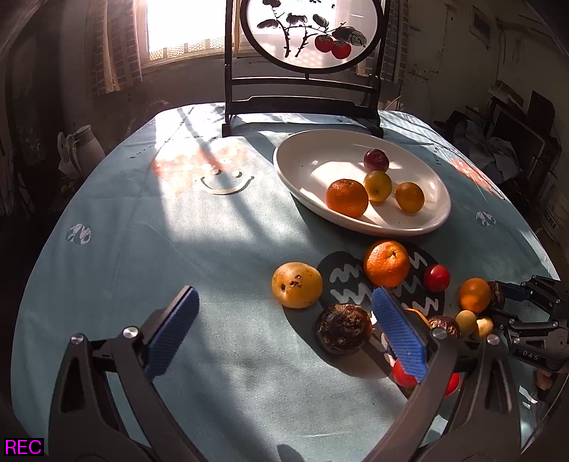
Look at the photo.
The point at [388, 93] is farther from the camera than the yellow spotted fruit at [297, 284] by 78.9 cm.
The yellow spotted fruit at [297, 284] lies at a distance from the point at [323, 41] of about 47.9 cm.
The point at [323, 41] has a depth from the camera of 33.8 cm.
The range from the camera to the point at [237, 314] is 16.1 cm.
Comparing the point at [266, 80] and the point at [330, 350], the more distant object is the point at [266, 80].
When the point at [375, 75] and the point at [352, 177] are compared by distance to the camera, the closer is the point at [352, 177].
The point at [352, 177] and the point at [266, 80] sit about 29.4 cm from each other.
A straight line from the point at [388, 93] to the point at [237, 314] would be 127.3 cm long.
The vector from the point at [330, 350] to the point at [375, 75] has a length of 55.2 cm.
